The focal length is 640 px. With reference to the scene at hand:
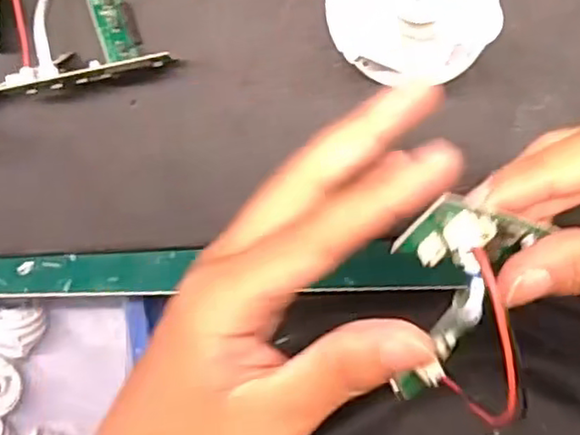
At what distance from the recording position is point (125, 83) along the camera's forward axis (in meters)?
0.327

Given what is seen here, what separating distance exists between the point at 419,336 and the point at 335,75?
167 millimetres

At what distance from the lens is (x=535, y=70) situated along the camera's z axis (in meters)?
0.292

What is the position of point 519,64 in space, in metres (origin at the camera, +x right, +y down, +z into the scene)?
(0.110, -0.074, 0.293)

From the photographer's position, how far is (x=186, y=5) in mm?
314

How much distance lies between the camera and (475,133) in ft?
0.991

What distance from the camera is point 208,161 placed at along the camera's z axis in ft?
1.065

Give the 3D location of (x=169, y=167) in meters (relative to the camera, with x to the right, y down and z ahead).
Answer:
(-0.061, -0.027, 0.329)

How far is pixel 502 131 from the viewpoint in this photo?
30.0 centimetres

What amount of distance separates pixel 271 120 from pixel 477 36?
0.110 metres

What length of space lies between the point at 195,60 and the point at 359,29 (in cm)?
9.3

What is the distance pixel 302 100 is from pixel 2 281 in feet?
0.656

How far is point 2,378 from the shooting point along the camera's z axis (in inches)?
34.68

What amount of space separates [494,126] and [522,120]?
1.3 centimetres

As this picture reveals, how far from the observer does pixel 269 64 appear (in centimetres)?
31.5

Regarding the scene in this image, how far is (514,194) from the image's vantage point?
17.8cm

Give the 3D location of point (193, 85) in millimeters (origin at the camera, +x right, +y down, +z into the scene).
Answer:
(-49, -68, 323)
